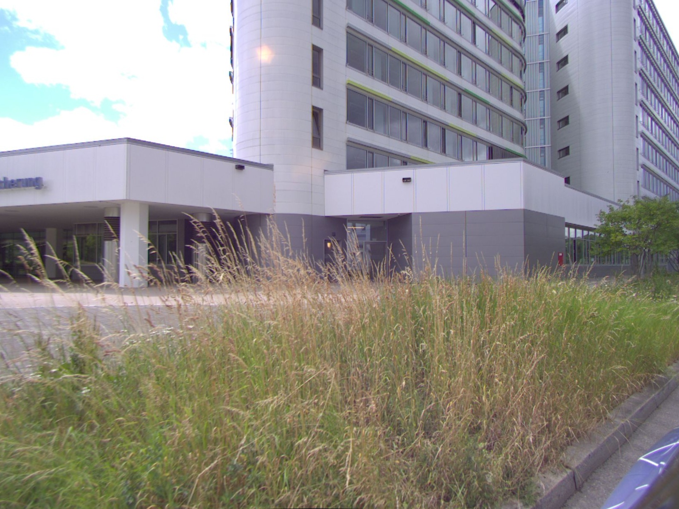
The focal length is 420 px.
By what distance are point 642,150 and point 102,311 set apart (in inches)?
2069

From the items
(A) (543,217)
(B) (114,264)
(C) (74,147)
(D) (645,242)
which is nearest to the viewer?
(D) (645,242)

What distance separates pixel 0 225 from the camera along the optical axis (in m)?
27.3

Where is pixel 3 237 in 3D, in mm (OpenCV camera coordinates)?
(-29556, -1428, 35398)

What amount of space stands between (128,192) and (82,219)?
10.4m

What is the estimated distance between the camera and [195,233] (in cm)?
2127

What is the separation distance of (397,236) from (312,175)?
579 centimetres

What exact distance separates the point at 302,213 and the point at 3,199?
1384cm

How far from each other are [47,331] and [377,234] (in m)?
22.5

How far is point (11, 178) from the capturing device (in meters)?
18.1

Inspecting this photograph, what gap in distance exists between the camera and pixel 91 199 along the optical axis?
55.4ft

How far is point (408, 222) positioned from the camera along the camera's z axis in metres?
22.4

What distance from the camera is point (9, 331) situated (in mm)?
6480

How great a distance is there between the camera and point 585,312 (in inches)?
174

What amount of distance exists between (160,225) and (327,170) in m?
11.1

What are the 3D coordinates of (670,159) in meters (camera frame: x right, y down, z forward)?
(42.56, -11.85, 56.82)

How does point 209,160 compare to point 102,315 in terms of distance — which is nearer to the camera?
point 102,315

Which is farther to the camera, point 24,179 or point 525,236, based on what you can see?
point 525,236

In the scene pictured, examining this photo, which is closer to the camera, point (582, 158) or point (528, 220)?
point (528, 220)

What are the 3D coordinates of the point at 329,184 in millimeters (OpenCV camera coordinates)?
(-561, -3677, 23078)

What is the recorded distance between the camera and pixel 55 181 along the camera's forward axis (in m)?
17.4

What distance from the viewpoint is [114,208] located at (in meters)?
18.8

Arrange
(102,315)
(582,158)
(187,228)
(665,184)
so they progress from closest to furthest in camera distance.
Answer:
(102,315) < (187,228) < (582,158) < (665,184)
